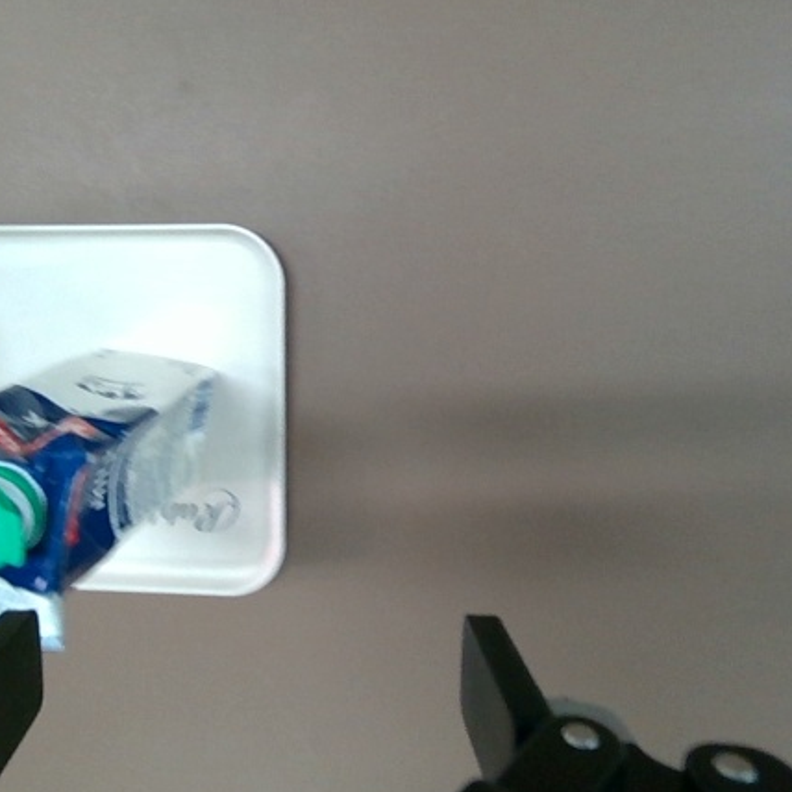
<question>I need the milk at column 63, row 483 at the tray at column 211, row 297. Do I move it left or right in the picture?</question>
<answer>right</answer>
<question>If the gripper moves 15 cm straight forward, do its fingertips undershoot the position level with the tray at column 211, row 297?</question>
<answer>yes</answer>
<question>Given the milk at column 63, row 483, is the tray at column 211, row 297 down or up from it in the picture?</question>
<answer>up</answer>
